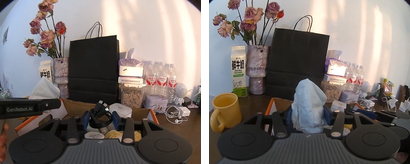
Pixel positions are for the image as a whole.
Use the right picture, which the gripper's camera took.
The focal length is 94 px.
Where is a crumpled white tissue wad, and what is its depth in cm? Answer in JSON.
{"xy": [309, 107], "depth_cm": 11.4}
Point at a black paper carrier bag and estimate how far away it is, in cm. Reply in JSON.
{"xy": [297, 63], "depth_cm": 40.9}
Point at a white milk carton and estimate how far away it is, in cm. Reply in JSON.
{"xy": [238, 71], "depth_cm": 32.7}
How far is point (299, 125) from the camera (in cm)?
11.5
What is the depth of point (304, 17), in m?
0.422
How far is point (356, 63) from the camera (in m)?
0.571
